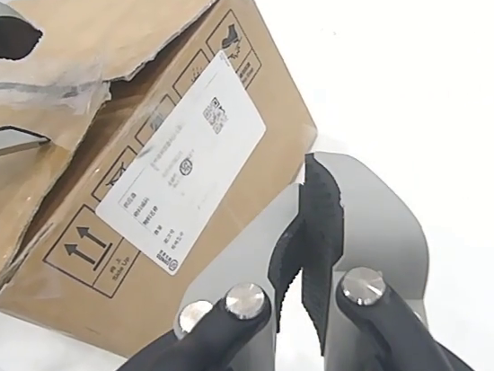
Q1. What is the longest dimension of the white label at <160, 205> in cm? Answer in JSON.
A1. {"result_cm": 12.5}

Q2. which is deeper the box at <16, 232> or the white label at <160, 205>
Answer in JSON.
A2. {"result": "white label"}

